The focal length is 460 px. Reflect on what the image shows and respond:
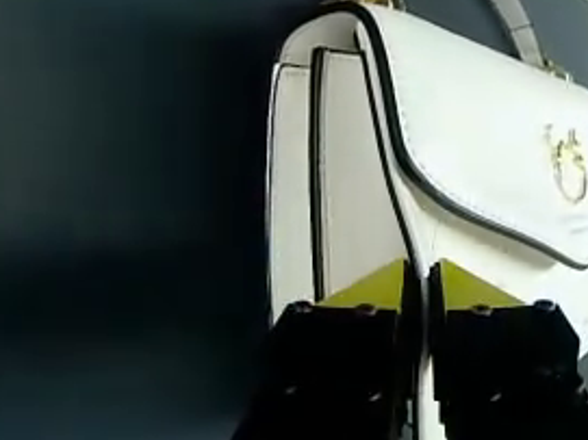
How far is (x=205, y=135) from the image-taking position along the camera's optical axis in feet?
0.497

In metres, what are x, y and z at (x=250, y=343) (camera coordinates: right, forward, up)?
(-0.017, 0.159, -0.044)

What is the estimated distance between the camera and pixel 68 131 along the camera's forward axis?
12.8 cm

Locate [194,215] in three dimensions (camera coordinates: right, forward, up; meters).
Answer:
(-0.033, 0.150, 0.000)

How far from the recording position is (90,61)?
130 millimetres

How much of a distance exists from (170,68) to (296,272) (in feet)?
0.254

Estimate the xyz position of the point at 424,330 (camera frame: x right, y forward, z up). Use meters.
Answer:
(0.031, 0.112, -0.029)

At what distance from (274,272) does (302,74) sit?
0.065 meters

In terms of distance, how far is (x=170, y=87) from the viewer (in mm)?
145

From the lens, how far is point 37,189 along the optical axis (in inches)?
4.86

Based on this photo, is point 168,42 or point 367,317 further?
point 168,42

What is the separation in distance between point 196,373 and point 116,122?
8.3cm

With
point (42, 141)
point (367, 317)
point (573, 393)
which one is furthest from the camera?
point (42, 141)

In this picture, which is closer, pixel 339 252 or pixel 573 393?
pixel 573 393

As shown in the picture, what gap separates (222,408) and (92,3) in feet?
0.454

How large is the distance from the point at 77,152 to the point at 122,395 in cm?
7.5

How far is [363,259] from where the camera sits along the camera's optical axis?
0.147 m

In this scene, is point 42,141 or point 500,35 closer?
point 42,141

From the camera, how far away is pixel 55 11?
12.3 cm

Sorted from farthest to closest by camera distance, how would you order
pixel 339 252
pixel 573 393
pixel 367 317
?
1. pixel 339 252
2. pixel 367 317
3. pixel 573 393

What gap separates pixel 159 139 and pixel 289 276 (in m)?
0.060

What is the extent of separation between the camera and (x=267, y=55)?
0.526 feet

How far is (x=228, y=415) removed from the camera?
15.3 centimetres
